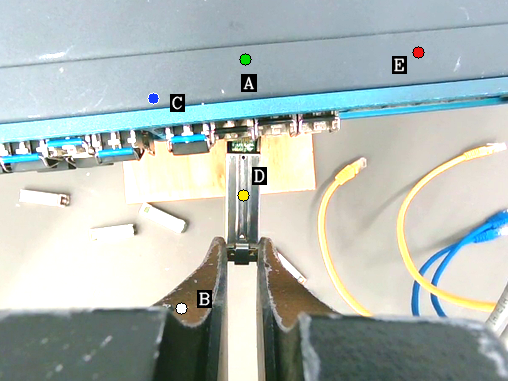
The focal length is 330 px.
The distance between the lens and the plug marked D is 5.3 inches.
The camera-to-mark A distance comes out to 3.9 inches.
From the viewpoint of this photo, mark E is 4.0 inches away.
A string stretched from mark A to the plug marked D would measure 2.1 inches.
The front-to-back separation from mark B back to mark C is 0.9 inches.
